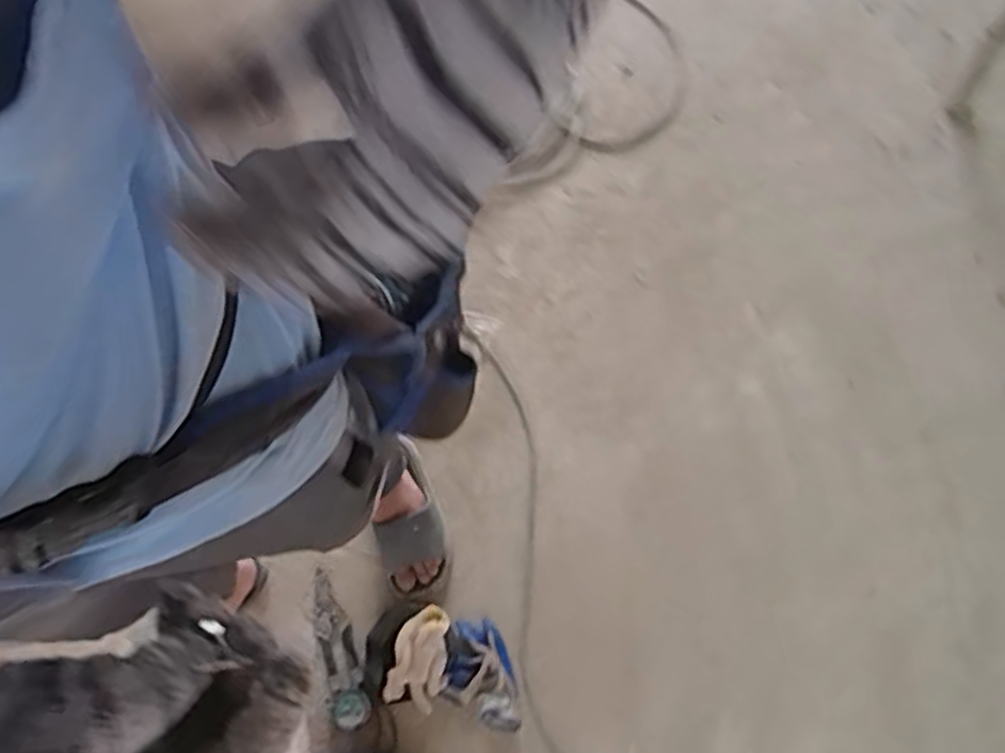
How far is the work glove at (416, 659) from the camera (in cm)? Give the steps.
Opposite edges: (436, 605), (411, 701)
Real size ≈ 15.8 cm
Size in pixels = √((436 − 411)² + (701 − 605)²) = 99 px
Focal length ≈ 770 px
Depth = focal length × real size / size in pixels = 770 × 15.8 / 99 = 122.9 cm
